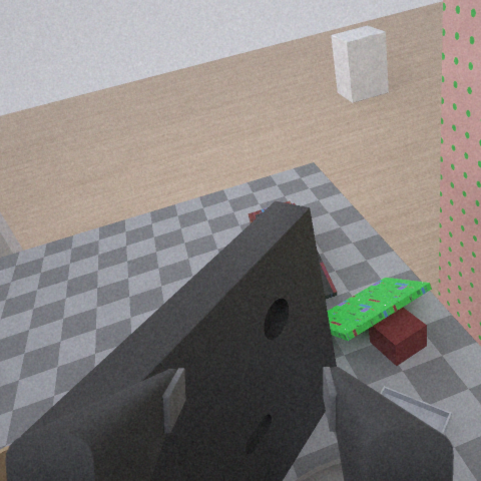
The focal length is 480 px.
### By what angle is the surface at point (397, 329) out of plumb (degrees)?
90

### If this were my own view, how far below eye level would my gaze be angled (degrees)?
34

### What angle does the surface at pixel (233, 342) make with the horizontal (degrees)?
90

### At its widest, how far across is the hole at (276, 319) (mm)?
31

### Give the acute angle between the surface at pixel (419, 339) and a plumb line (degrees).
0

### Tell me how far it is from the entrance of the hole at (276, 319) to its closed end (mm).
11

